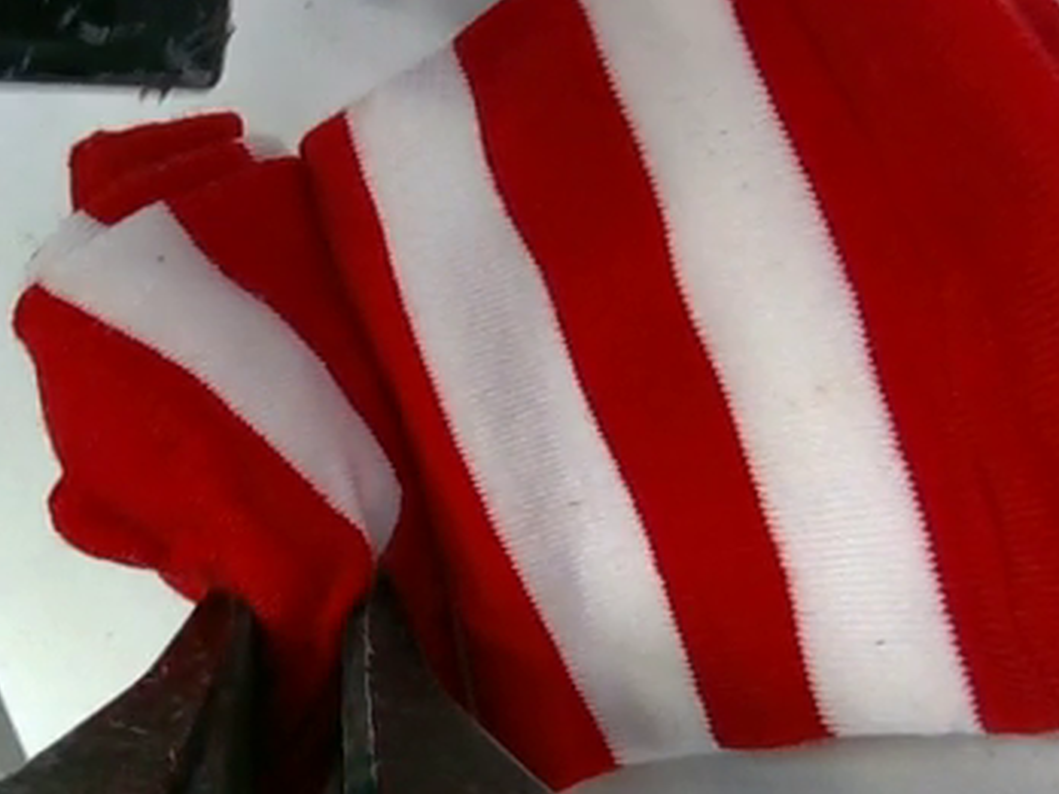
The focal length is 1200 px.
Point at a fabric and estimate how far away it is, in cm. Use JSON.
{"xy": [737, 330], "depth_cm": 10.8}
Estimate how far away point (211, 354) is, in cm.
13.0
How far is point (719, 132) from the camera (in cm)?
10.8
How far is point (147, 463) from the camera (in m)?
0.130
